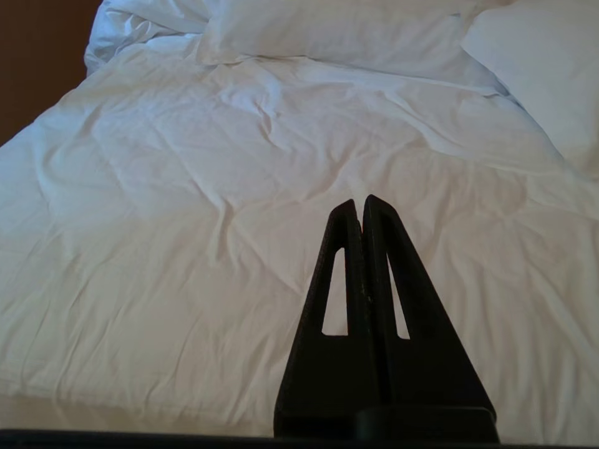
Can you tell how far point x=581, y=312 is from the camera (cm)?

45 cm

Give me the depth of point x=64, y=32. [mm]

1988 mm

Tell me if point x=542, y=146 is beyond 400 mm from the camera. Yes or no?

Yes

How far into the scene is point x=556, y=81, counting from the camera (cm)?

67 cm

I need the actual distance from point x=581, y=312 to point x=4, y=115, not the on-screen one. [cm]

205 cm

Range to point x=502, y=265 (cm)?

50 cm

